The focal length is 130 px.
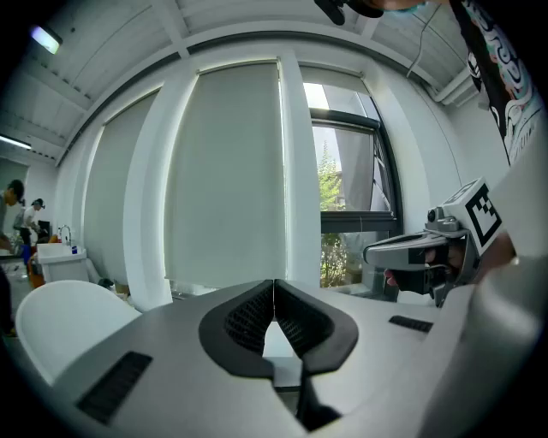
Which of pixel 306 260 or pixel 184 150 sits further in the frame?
pixel 184 150

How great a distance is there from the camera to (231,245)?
722 mm

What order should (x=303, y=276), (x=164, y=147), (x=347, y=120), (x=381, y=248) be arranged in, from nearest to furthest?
(x=381, y=248) → (x=303, y=276) → (x=164, y=147) → (x=347, y=120)

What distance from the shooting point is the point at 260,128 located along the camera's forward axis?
0.748 m

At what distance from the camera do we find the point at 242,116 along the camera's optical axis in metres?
0.757

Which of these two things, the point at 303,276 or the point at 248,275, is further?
the point at 248,275

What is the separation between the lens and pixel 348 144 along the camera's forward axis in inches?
39.11

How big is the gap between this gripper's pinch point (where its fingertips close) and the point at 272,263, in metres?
0.635

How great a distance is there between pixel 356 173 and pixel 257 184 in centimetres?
89.3

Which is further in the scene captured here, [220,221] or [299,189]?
[220,221]

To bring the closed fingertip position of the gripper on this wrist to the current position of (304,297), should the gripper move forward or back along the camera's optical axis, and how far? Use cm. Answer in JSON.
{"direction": "back", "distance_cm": 3.6}

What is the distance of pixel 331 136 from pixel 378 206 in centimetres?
74.8

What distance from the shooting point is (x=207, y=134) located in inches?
29.89

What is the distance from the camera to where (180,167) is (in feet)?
2.482

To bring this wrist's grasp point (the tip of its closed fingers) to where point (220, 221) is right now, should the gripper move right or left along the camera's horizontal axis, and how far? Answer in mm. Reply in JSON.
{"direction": "left", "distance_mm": 322}

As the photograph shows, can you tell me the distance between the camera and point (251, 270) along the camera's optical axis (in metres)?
0.712

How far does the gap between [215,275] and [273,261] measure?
0.372m

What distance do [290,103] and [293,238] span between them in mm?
687

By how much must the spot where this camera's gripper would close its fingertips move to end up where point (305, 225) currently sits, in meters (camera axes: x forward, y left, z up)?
(0.402, -0.120, 0.023)

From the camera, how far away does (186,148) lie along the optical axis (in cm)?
76.1

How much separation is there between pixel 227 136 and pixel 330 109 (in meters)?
0.964

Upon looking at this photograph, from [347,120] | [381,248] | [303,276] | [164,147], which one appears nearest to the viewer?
[381,248]

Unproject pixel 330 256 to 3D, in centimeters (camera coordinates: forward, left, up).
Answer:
(101.8, -47.7, -32.4)

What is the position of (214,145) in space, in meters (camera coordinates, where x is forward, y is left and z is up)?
(0.752, 0.394, 0.482)

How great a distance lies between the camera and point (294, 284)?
9.8cm

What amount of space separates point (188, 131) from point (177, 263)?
97.2cm

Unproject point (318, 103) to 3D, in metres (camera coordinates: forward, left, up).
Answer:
(0.924, -0.410, 1.064)
